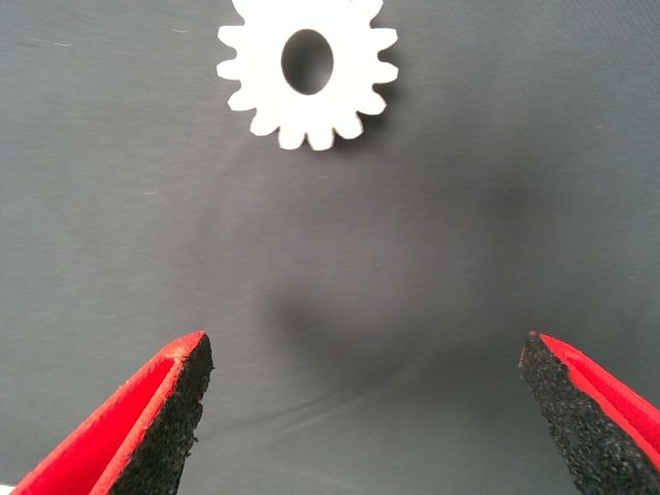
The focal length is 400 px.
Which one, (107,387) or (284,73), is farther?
(107,387)

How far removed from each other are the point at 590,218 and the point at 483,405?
79 millimetres

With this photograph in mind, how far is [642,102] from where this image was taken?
0.371 ft

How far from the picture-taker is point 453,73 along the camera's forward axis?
0.114m

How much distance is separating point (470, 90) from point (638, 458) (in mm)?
96

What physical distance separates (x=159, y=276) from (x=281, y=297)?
0.149ft

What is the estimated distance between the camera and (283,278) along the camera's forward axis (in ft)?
0.464

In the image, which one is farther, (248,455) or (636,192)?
(248,455)

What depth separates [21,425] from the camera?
0.174 m

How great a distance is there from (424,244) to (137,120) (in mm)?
101

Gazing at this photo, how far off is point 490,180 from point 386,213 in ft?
0.111

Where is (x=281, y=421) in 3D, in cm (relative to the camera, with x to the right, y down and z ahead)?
(-2.1, 6.8, 16.3)

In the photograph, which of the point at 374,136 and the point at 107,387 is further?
the point at 107,387

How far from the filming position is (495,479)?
0.536 ft

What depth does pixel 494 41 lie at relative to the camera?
0.363 ft

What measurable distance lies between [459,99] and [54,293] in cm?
16.1

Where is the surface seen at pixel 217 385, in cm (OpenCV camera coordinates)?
(-4.7, 5.2, 15.9)

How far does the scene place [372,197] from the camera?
12.9cm

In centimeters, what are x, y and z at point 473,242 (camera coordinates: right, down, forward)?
(4.6, -0.4, 13.1)

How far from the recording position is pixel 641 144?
4.60 inches

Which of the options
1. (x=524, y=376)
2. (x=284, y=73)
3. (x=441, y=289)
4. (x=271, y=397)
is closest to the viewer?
(x=524, y=376)

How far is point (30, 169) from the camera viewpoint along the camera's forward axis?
0.442ft

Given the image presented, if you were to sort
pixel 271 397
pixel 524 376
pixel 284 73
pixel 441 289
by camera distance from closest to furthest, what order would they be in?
1. pixel 524 376
2. pixel 284 73
3. pixel 441 289
4. pixel 271 397
